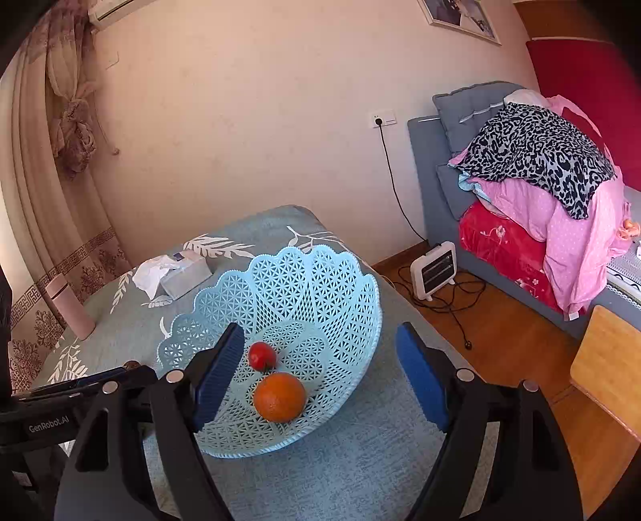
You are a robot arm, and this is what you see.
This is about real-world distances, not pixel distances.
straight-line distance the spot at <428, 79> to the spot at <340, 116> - 72.2cm.
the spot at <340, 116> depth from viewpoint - 110.2cm.
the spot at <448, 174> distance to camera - 114.2cm.
